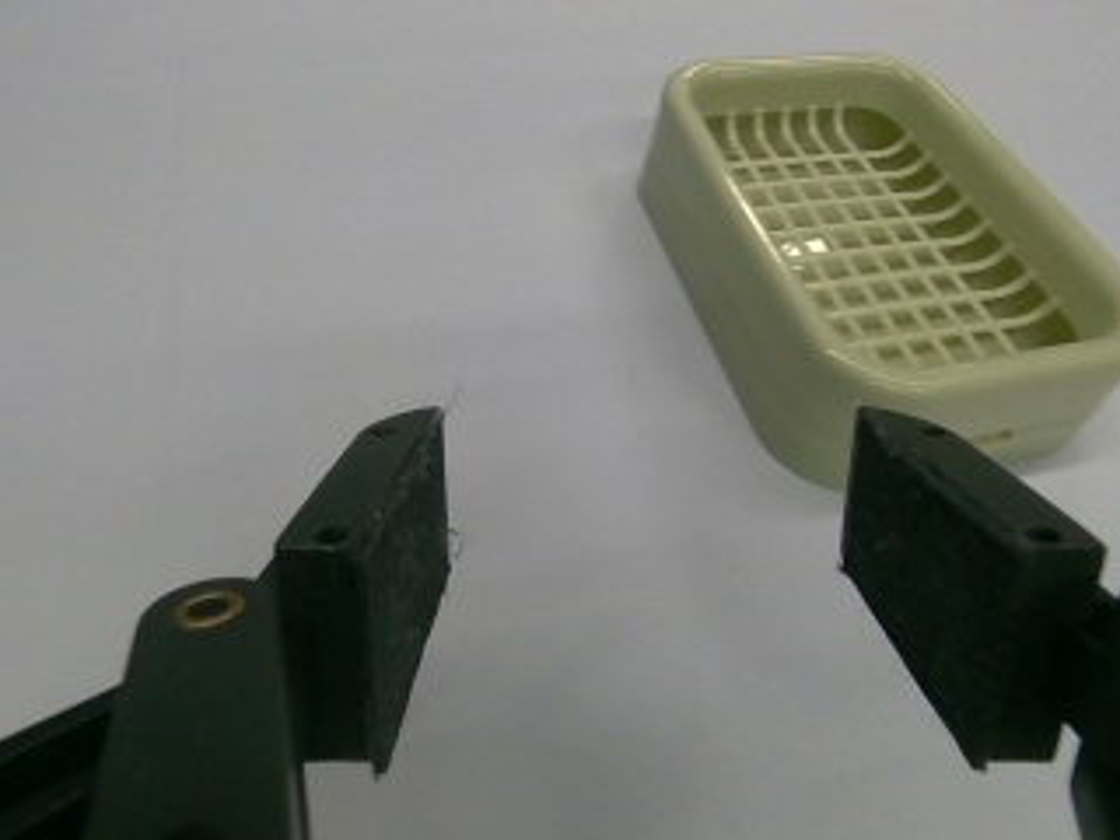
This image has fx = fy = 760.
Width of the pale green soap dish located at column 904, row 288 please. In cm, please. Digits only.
13.0
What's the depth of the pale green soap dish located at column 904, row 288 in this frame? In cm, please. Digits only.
19.1
